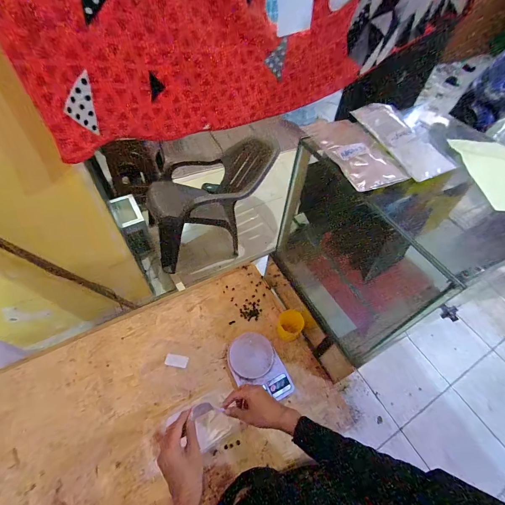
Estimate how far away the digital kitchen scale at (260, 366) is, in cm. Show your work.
Edge pixels: (245, 333), (279, 400)
Actual size ≈ 21.2 cm
Apparent size = √((279 − 245)² + (400 − 333)²) = 75 px
Focal length ≈ 270 px
Depth = focal length × actual size / apparent size = 270 × 21.2 / 75 = 76.3 cm
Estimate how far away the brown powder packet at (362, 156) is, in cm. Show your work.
Edge pixels: (302, 128), (409, 178)
Actual size ≈ 21.6 cm
Apparent size = √((409 − 302)² + (178 − 128)²) = 118 px
Depth = focal length × actual size / apparent size = 270 × 21.6 / 118 = 49.4 cm
